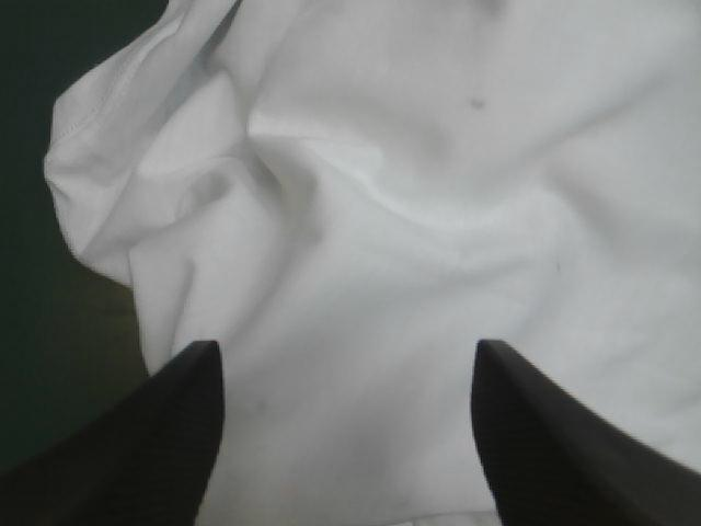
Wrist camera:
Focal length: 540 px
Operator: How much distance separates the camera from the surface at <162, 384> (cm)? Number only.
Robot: 9.5
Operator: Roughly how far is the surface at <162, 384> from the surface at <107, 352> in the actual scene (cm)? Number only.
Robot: 16.2
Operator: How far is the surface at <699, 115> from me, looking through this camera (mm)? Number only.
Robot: 210
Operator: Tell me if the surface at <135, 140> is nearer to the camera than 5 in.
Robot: no
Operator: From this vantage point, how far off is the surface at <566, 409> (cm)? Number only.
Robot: 8.7
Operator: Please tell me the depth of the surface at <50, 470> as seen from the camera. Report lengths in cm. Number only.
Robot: 7.0
